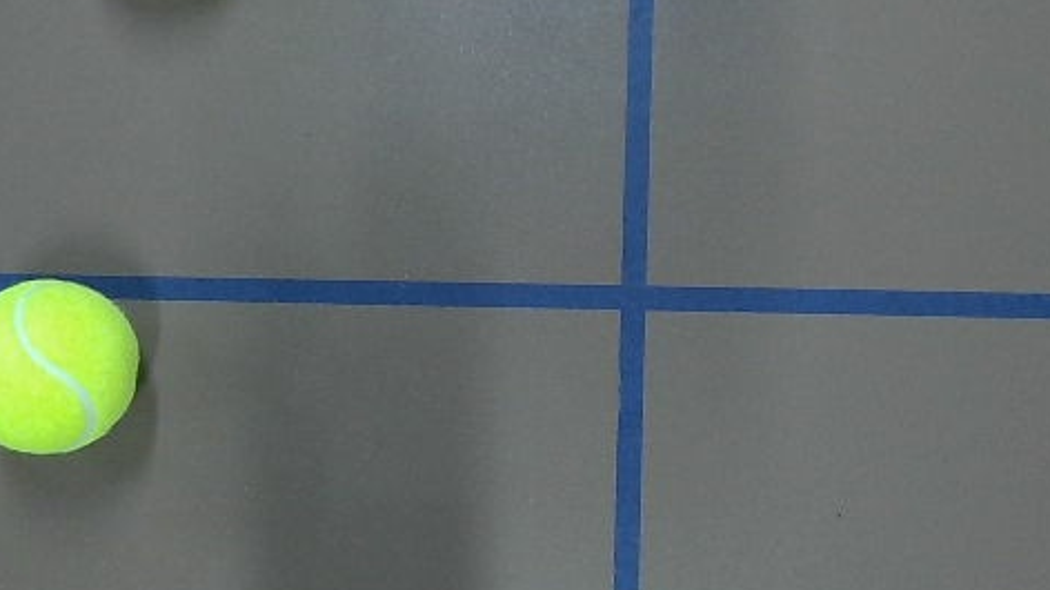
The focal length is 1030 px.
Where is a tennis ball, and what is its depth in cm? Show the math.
Location: (45, 359)
Endpoints: (46, 279), (46, 453)
Size in pixels = 453 - 279 = 174 px
Physical size ~ 6.6 cm
Depth = focal length * physical size / size in pixels = 1030 * 6.6 / 174 = 39.1 cm
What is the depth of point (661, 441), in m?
0.411
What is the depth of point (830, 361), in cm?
40.8
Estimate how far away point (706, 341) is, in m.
0.413
